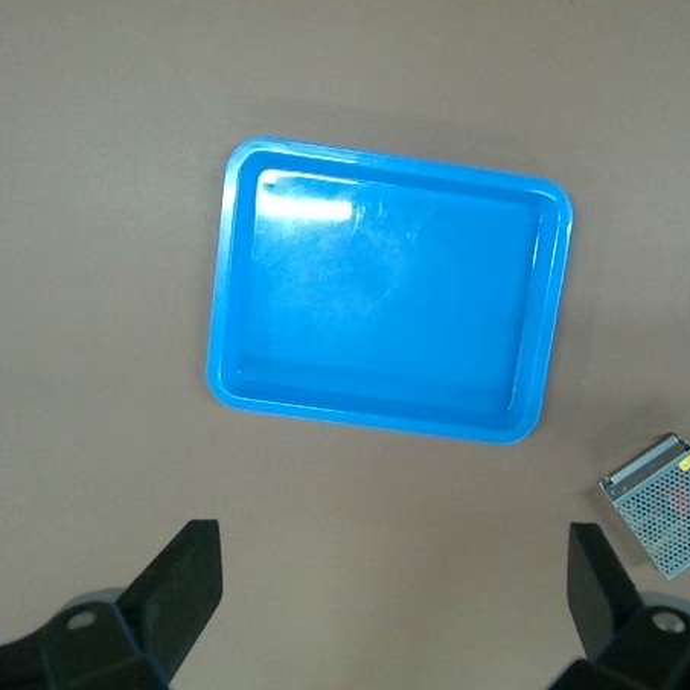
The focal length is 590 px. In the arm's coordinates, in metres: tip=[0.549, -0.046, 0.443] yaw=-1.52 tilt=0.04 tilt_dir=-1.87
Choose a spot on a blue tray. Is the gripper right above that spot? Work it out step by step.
Blue tray: at (387, 293)
Spot straight below the gripper: (404, 347)
Offset right in the image ≈ -0.015 m
Offset up in the image ≈ 0.057 m
Image right, in the arm's axes = (cos(yaw), sin(yaw)) = (cos(-1.52), sin(-1.52)) = (0.051, -0.999)
Image up, in the arm's axes = (-sin(yaw), cos(yaw)) = (0.999, 0.051)
Move = offset right × image right + offset up × image up = -0.015 × (0.051, -0.999) + 0.057 × (0.999, 0.051) = (0.056, 0.018) m
Goal = tip + move = (0.549, -0.046) + (0.056, 0.018) = (0.605, -0.028) m
Length of the move = √(0.056² + 0.018²) = 0.059 m
Lined up (within 0.02 m)? 0.059 ≥ 0.02, so no
